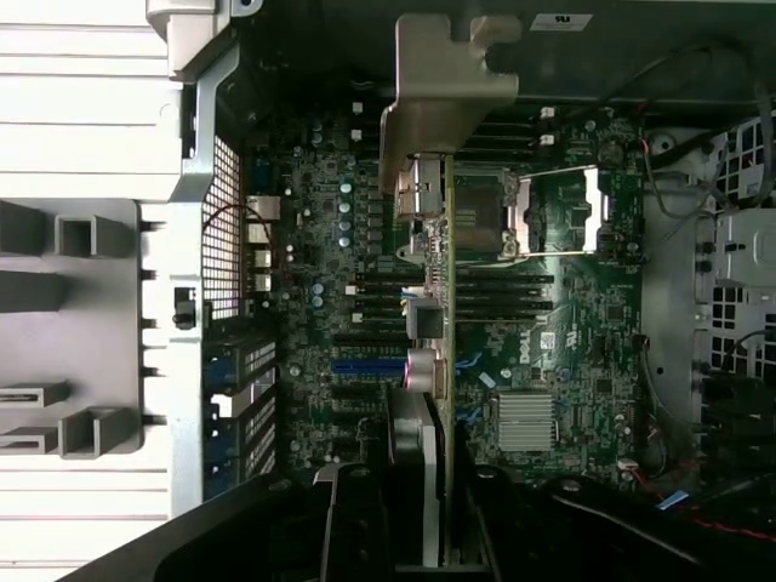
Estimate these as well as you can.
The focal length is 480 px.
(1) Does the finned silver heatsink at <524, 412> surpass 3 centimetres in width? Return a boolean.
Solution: True
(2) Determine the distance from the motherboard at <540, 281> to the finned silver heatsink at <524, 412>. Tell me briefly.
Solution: About 10.3 centimetres apart.
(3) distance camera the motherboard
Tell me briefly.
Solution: 37.2 centimetres.
